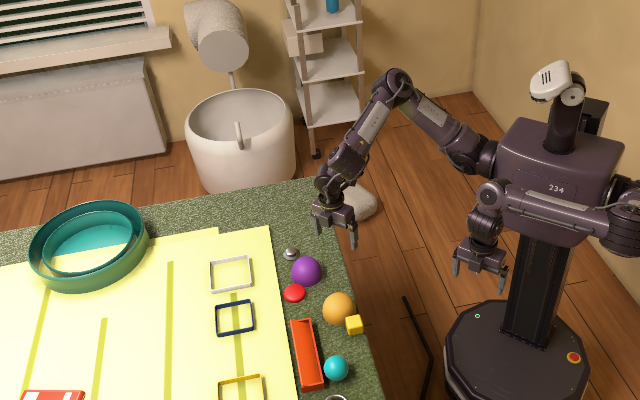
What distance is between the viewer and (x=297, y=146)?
12.326 feet

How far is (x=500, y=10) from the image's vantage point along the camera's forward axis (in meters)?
3.430

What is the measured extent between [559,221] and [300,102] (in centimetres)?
257.7

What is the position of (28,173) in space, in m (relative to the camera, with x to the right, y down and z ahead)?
(-1.828, -0.166, 3.643)

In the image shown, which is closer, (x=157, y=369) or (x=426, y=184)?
(x=157, y=369)

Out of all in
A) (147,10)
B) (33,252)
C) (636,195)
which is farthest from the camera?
(147,10)

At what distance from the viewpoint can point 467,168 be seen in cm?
164.1

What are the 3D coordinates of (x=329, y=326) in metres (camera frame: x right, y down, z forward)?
(0.028, 0.369, 1.695)

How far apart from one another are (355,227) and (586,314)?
156.7 cm

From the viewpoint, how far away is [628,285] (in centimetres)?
265.2

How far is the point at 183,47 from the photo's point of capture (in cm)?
351.7

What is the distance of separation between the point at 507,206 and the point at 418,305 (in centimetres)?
147.5

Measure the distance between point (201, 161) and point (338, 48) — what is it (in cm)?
109.1

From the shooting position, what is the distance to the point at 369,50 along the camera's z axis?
3753 mm

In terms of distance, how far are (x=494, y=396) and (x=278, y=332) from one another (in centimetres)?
87.7

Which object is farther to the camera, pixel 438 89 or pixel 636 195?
pixel 438 89

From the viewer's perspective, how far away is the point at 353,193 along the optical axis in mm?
3151

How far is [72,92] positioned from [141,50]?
47.5cm

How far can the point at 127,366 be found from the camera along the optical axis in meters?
1.634

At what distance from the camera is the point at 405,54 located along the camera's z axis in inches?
150.33

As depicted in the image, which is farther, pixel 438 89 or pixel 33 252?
pixel 438 89

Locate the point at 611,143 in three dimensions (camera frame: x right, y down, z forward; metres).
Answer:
(0.754, -0.146, 1.503)

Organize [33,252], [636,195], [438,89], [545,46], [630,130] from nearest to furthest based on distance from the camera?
[636,195] → [33,252] → [630,130] → [545,46] → [438,89]
